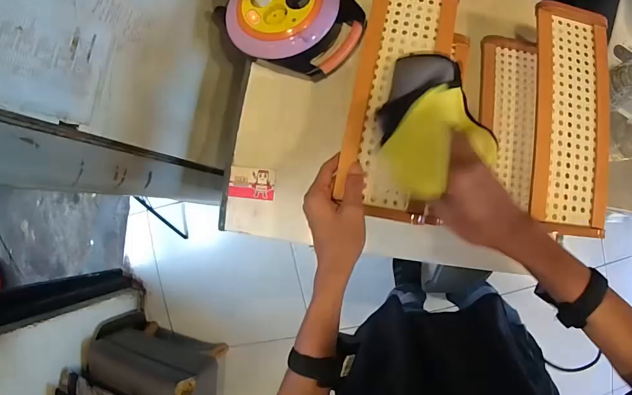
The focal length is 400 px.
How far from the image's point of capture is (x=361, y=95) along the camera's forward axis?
0.45m

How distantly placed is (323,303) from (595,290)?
0.28 m

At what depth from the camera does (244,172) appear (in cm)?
64.6

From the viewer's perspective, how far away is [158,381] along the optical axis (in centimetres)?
112.1

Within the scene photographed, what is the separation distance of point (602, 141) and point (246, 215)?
533mm

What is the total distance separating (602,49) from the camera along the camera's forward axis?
0.40m

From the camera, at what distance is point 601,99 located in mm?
399

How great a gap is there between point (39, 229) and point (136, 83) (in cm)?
175.5

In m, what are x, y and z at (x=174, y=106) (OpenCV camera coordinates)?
(-0.235, -0.148, 0.617)

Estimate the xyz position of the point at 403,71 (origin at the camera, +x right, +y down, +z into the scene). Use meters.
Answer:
(0.096, -0.143, 0.428)

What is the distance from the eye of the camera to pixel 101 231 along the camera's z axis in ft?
5.47

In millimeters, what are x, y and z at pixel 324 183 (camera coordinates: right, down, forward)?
(9, -15, 435)

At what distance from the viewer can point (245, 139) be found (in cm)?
64.4

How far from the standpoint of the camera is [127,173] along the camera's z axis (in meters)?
0.52

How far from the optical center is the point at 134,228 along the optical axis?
163.1 centimetres
